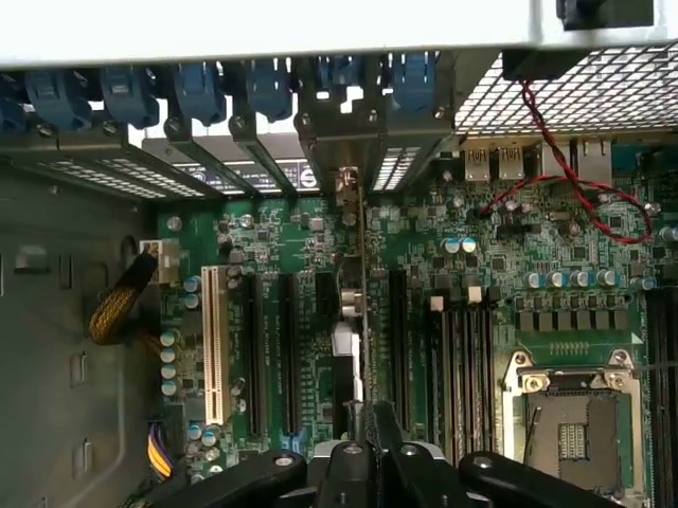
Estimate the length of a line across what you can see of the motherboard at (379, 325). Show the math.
Real size ≈ 27.7 cm
Edge pixels: (162, 325), (650, 325)
Size in pixels = 650 - 162 = 488 px
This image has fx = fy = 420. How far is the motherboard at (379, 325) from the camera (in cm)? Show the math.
Depth = focal length × real size / size in pixels = 420 × 27.7 / 488 = 23.8 cm
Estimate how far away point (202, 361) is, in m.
0.238
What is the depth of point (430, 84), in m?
0.113
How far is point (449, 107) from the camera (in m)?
0.127
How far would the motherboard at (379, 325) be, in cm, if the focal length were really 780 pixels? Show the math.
Depth = focal length × real size / size in pixels = 780 × 27.7 / 488 = 44.3 cm
